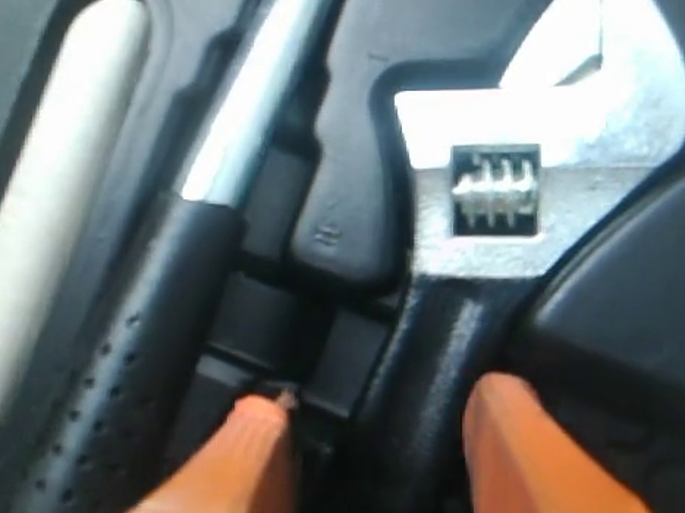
> If the thin silver metal shaft @ (223, 160) swapped spots with whatever lies at the centre of the frame, would the centre item head right or left?
left
> Going by the picture, should the thin silver metal shaft @ (223, 160) be shifted left or right to make it more off-centre?
left
